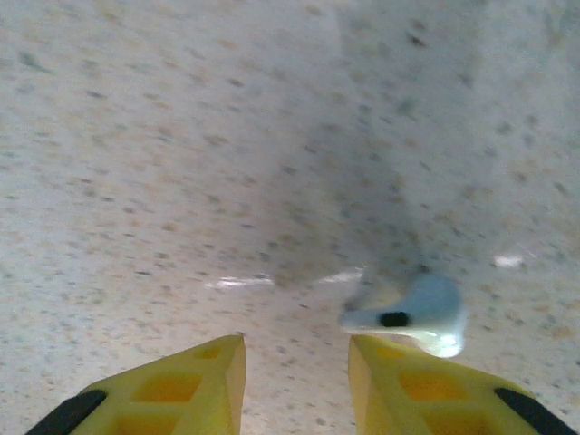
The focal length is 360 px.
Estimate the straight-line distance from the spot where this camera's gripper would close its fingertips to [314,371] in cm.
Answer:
2.7

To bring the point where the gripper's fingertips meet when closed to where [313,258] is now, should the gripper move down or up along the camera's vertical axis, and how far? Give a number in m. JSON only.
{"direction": "up", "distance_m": 0.024}

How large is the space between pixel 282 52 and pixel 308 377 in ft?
0.320

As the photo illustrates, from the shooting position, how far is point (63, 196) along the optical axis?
112 mm

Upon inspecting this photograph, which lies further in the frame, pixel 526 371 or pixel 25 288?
pixel 25 288

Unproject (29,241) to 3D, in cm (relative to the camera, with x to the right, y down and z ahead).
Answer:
(-9.3, 0.7, 12.5)

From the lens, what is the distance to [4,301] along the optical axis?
0.145m

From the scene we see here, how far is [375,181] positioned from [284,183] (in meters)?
0.023

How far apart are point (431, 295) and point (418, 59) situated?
5.5 cm

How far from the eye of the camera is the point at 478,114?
0.072m

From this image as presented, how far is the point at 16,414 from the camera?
0.185 m

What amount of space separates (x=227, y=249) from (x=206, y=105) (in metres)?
0.040

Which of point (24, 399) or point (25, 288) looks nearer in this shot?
point (25, 288)

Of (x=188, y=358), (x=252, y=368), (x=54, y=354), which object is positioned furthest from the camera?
(x=54, y=354)

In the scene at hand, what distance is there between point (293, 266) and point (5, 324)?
0.138 metres

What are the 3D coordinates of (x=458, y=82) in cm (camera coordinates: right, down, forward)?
(3.4, -2.8, 7.1)

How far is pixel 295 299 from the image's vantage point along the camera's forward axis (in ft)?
0.343

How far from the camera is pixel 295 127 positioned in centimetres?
8.3

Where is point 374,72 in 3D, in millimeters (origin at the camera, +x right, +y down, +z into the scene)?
(18, -31, 74)

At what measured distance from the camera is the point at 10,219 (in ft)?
0.404

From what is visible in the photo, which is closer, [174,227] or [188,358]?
[188,358]

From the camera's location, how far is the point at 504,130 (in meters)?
0.072

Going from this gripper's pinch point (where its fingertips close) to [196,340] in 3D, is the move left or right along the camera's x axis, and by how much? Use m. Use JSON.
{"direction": "left", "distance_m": 0.035}

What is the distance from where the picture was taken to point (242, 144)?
0.089 metres

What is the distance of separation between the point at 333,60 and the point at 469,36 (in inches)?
1.04

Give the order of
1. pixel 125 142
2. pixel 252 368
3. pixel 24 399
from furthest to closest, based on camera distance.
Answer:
pixel 24 399 → pixel 252 368 → pixel 125 142

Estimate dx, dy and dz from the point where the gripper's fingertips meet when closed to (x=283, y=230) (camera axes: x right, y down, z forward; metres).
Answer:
(-0.004, -0.032, 0.003)
